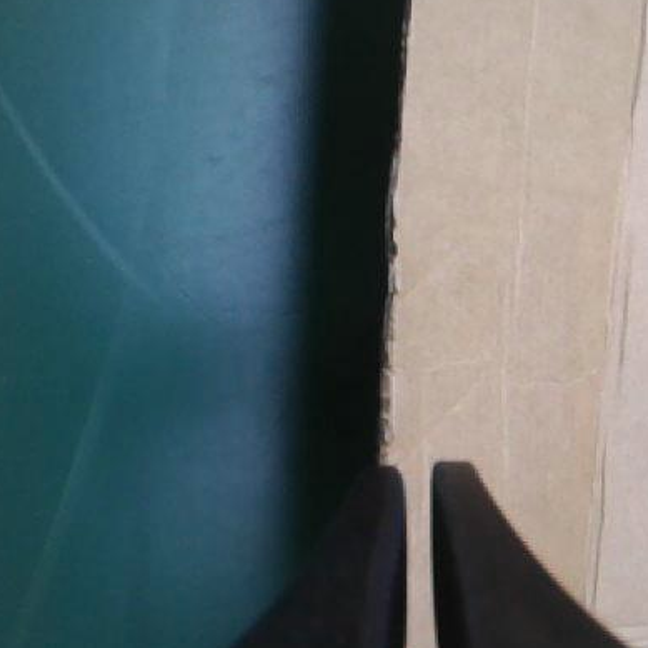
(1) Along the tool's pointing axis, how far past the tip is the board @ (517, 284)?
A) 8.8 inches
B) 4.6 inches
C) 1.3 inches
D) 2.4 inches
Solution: B) 4.6 inches
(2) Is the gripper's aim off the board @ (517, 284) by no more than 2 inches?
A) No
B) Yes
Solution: B) Yes
